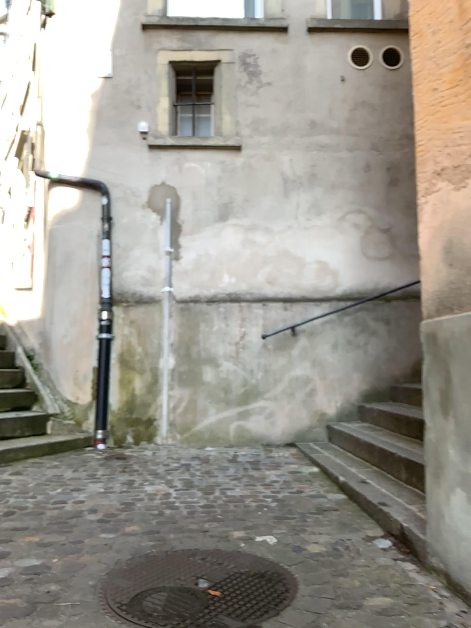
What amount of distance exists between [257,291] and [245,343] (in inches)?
19.9

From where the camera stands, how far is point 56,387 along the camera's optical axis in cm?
477

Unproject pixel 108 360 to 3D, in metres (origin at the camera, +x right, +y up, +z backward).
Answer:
(-1.17, -0.44, -4.78)

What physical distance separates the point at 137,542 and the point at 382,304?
3385mm

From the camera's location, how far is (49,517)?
8.74 ft

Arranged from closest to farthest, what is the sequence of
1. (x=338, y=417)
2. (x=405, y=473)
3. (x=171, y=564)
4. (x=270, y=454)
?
(x=171, y=564) < (x=405, y=473) < (x=270, y=454) < (x=338, y=417)

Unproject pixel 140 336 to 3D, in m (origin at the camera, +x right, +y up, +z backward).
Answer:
(-0.89, -0.22, -4.83)

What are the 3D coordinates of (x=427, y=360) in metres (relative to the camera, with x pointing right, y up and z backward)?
(0.74, -0.19, -2.04)

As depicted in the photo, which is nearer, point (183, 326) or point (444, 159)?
point (444, 159)

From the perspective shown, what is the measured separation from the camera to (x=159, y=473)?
3502 mm

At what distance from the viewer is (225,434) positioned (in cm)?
462

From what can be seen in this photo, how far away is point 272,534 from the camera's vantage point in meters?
2.40

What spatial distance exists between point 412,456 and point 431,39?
7.11 ft

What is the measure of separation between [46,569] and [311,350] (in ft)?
10.5

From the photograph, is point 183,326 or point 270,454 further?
point 183,326

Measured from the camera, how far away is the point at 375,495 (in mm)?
2771

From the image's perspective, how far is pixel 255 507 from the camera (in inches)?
110

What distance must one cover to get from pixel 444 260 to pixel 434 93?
0.66 meters

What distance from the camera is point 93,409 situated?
4.64m

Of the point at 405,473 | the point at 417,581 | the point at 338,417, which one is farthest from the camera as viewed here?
the point at 338,417

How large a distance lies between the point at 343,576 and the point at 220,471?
1.71 metres

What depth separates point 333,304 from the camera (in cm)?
494
